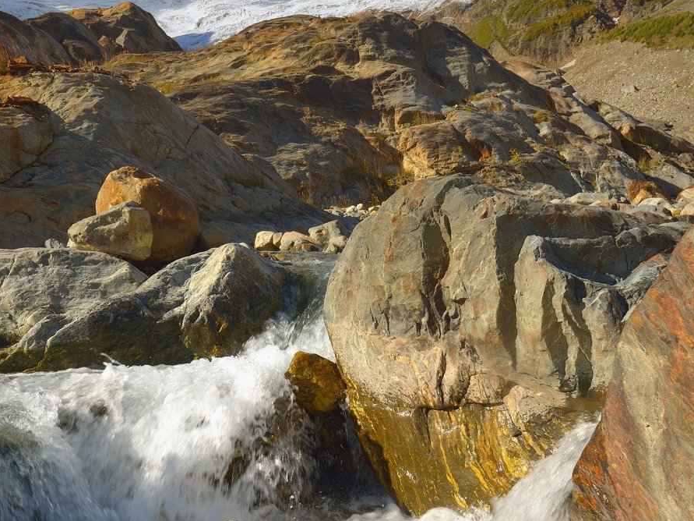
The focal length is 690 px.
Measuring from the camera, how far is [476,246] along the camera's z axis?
553 cm

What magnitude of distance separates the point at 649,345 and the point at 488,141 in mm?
19063

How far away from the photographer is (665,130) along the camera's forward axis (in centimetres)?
4602

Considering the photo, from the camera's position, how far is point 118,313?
7.55 metres

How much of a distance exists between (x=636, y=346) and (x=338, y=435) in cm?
356

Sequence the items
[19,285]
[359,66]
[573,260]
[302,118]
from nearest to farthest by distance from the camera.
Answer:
[573,260] → [19,285] → [302,118] → [359,66]

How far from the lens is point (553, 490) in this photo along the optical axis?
4.58 meters

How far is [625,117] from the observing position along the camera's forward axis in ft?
103

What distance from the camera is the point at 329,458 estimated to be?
664 cm

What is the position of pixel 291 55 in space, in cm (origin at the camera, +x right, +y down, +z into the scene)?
(-212, -773, 2527)

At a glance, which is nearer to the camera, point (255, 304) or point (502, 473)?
point (502, 473)

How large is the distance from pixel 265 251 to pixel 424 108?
13.6m

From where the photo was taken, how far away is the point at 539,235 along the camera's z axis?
5421mm

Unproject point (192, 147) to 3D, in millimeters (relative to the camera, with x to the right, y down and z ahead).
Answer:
(-3408, -2500, 14677)

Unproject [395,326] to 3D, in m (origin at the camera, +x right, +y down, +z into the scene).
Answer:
(0.38, 0.54, 6.01)

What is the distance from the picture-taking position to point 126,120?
1366 centimetres

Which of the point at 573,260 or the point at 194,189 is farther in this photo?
the point at 194,189

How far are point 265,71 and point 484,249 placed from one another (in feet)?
65.2

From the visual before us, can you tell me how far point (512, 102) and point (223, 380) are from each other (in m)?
21.3

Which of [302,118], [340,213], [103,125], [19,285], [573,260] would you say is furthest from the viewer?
[302,118]

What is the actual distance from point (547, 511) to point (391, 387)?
71.4 inches

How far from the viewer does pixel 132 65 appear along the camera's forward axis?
26.0 meters
